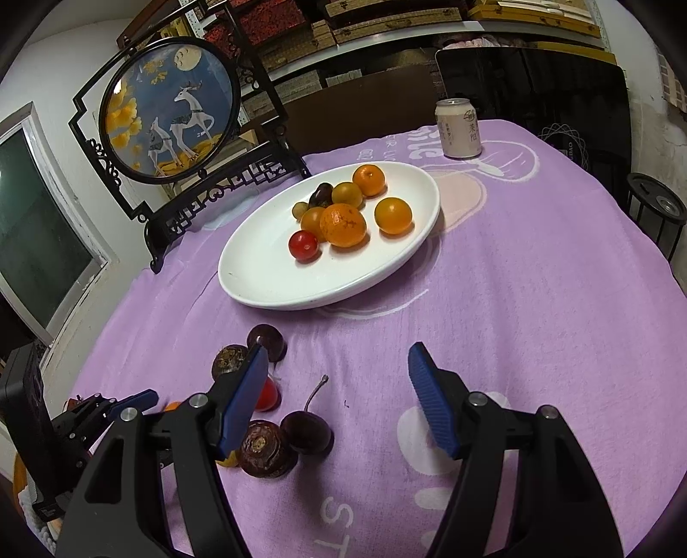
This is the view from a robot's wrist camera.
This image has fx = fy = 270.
Now determine: the pale drink can or the red cherry tomato located at x=304, y=247, which is farther from the camera? -> The pale drink can
width of the red cherry tomato located at x=304, y=247? Measure in inches. -> 1.2 in
Estimate how far from the lens the plate located at x=258, y=272 is. Measure in inches. -> 11.4 in
Give the depth of the dark round fruit located at x=265, y=456 relative to the camera. Measure in inches. -> 5.1 in
Compute the norm of the vector from the plate located at x=258, y=272 to the red cherry tomato located at x=304, y=247. Measure in inches. -> 2.8 in
